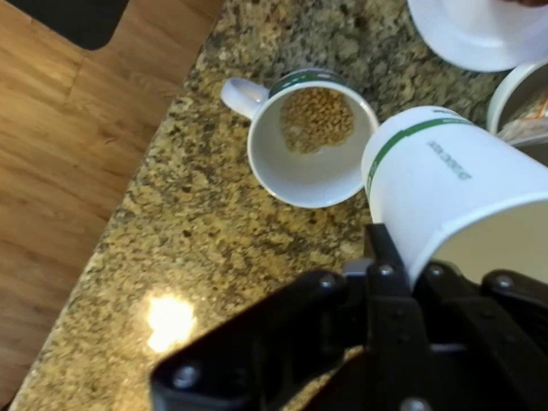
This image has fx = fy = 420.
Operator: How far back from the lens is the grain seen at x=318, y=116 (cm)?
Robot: I'd say 43.9 cm.
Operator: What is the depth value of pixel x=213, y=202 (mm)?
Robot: Looks like 520 mm.
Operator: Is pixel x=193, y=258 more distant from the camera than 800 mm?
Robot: no
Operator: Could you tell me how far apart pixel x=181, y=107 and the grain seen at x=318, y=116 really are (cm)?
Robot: I'd say 14.8 cm.
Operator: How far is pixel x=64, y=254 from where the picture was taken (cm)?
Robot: About 184.0 cm from the camera.
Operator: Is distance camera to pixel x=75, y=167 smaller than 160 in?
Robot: yes
